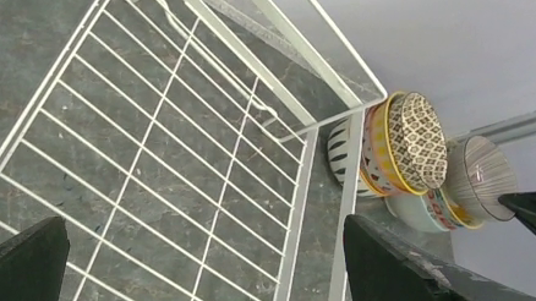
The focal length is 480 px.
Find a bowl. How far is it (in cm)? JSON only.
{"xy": [481, 175], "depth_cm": 61.7}
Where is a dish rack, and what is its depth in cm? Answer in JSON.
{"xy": [174, 144], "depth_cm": 44.1}
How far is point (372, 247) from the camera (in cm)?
12.2
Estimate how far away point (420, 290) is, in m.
0.094
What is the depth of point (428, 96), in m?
0.739
